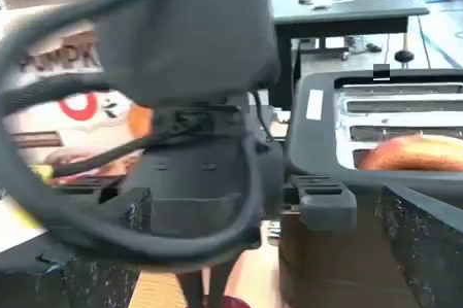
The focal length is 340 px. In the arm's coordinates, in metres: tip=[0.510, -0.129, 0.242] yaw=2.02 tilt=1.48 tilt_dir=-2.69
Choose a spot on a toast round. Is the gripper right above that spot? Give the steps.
Toast round: at (426, 155)
Where the gripper would land: below the picture
Gap right in the picture: about 0.128 m
Gap up in the picture: about 0.132 m
Picture right, in the arm's axes = (cos(yaw), sin(yaw)) = (cos(2.02), sin(2.02)) = (-0.434, 0.901)
Picture up, in the arm's axes = (-sin(yaw), cos(yaw)) = (-0.901, -0.434)
Move = gap right * picture right + gap up * picture up = 0.128 * (-0.434, 0.901) + 0.132 * (-0.901, -0.434) = (-0.174, 0.058) m
Goal = tip + move = (0.510, -0.129) + (-0.174, 0.058) = (0.336, -0.071) m
Length of the move = sqrt((-0.174)^2 + 0.058^2) = 0.183 m
Lined up (within 0.02 m)? 0.183 >= 0.02, so no
